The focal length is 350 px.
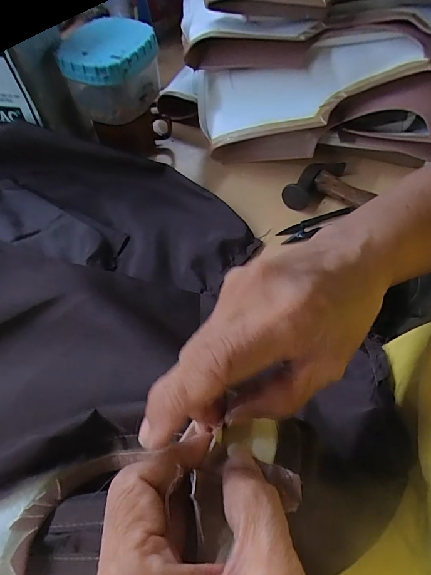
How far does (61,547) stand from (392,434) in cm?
21.7

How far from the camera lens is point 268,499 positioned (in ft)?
0.374

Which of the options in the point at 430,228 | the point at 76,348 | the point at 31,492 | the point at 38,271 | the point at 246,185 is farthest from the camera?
the point at 246,185

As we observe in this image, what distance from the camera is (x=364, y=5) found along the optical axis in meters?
0.409

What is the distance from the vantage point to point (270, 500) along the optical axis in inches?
4.49

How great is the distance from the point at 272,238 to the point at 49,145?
289mm

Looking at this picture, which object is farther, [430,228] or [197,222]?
[197,222]

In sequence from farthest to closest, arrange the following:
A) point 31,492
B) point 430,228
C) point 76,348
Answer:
point 76,348 → point 31,492 → point 430,228

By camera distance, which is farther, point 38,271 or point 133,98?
point 133,98

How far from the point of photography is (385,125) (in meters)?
0.481

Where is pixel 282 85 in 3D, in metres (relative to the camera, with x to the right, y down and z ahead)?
(0.086, -0.257, 0.450)

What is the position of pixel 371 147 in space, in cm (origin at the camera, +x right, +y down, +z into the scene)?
(19.6, -17.7, 44.5)

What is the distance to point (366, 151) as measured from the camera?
18.59 inches

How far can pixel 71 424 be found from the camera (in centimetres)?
24.2

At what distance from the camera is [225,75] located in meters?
0.452

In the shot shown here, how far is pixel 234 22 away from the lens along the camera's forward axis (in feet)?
1.502

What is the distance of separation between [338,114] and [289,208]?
0.124 meters

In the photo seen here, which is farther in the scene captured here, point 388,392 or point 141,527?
point 388,392

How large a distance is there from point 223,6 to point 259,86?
9.6 centimetres

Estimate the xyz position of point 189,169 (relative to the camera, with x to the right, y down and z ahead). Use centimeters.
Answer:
(-3.7, -16.7, 49.8)

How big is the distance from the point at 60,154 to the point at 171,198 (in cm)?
14.5

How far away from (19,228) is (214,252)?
21.8 centimetres

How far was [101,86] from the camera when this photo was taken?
383mm
